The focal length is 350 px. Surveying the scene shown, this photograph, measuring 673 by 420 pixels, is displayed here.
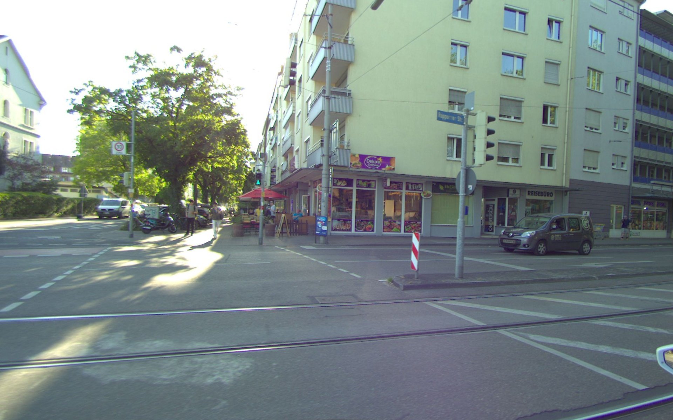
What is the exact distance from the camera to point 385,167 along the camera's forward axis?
18024 millimetres

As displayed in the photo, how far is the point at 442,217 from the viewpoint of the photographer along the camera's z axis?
2152 cm

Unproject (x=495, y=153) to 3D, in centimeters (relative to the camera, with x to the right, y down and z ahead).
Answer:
(998, -365, 2200)

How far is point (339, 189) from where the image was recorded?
22.6 m

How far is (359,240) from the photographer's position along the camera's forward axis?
1647 cm

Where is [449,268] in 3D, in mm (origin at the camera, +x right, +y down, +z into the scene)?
(2982, 1458, 9287)

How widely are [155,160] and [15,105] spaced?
32.4 metres

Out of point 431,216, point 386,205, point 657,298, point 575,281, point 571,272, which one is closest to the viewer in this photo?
point 657,298

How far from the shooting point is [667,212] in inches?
1170

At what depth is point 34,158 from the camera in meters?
36.2

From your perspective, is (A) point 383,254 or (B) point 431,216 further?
(B) point 431,216

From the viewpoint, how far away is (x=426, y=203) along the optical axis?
2035 centimetres

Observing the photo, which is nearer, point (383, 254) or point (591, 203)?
point (383, 254)

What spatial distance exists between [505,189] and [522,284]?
1663 cm

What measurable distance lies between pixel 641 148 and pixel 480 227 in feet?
52.9

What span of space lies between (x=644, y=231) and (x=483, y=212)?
15.8m

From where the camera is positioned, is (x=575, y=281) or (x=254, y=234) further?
(x=254, y=234)

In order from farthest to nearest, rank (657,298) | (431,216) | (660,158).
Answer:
(660,158), (431,216), (657,298)

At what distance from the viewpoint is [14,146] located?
38461mm

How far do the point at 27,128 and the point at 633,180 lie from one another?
61872mm

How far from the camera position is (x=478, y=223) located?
2427 cm

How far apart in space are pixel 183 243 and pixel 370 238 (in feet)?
27.6

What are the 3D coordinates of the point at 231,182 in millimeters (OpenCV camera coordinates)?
(-18754, -5058, 60080)
